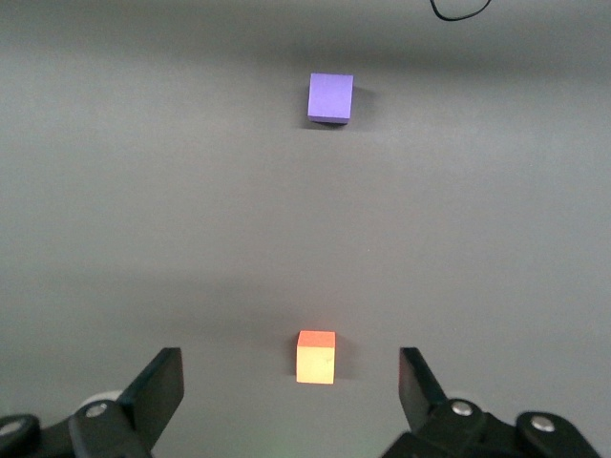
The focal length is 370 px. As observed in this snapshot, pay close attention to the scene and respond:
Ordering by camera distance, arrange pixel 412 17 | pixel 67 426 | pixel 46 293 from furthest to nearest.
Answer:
pixel 46 293 > pixel 412 17 > pixel 67 426

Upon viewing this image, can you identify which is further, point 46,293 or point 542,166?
point 46,293

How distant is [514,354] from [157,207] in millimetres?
654

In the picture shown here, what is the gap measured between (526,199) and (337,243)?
1.013 feet

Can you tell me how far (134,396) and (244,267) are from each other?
517mm

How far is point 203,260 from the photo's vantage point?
633 mm

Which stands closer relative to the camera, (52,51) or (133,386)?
(133,386)

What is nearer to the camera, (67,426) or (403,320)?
(67,426)

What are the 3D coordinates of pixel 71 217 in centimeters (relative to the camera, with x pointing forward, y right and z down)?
(63.8, -41.3, -2.3)

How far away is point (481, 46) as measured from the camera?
0.557 meters

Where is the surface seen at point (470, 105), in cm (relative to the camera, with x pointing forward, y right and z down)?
(57.0, 25.2, -19.4)

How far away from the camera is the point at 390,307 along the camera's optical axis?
623mm

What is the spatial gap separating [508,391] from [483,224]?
0.971 feet

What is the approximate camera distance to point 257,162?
1.980 feet

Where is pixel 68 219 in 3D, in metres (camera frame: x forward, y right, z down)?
(0.640, -0.419, -0.018)

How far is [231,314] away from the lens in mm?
644

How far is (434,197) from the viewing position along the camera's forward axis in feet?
1.946

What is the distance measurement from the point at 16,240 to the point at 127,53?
38.4cm

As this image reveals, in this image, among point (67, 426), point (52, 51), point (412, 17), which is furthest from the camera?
point (52, 51)

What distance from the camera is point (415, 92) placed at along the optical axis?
0.572 m

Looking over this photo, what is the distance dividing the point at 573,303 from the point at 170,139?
0.717 meters

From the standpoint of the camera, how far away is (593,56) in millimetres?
549

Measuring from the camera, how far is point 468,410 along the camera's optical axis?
0.101 metres
